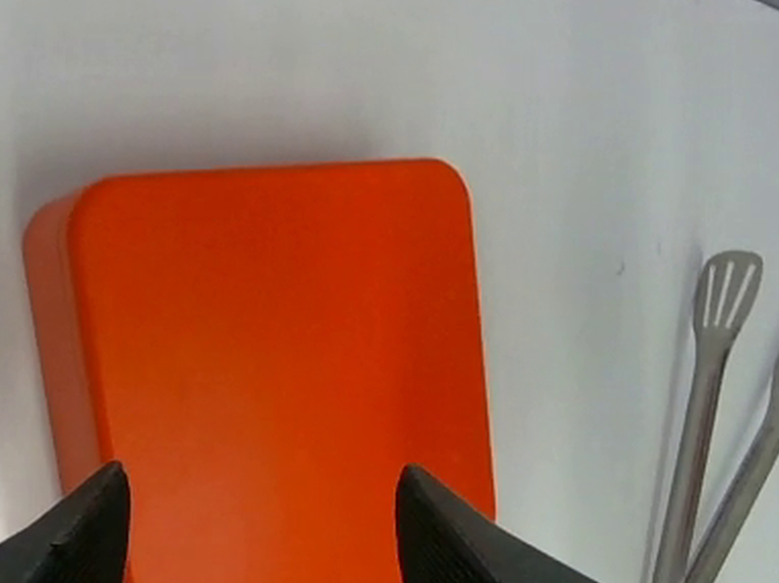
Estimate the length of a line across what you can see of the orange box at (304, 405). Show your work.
Physical size ~ 18.9 cm
Opposite edges: (54, 436), (485, 383)
Size in pixels = sqrt((485 - 54)**2 + (436 - 383)**2) = 434 px
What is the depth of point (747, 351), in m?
0.592
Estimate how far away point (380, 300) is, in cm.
33.0
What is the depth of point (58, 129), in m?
0.323
